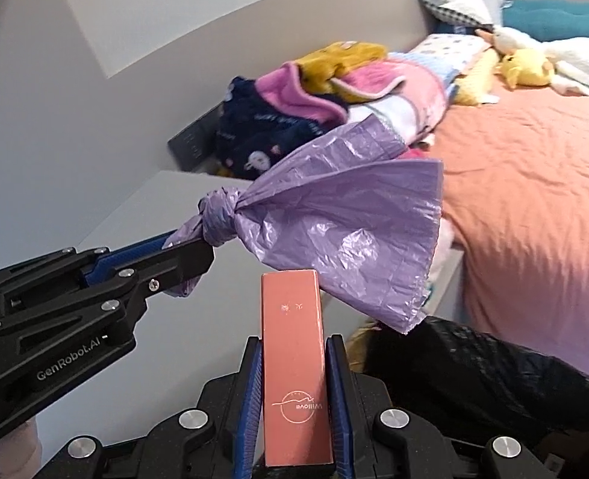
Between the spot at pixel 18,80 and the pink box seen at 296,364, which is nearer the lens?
pink box seen at 296,364

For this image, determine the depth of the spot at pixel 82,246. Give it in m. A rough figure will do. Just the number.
0.60

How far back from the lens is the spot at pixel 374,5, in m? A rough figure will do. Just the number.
1.14

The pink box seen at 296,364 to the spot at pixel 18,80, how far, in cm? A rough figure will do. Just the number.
66

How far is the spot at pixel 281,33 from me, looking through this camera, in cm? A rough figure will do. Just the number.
87

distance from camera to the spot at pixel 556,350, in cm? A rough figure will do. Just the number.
67

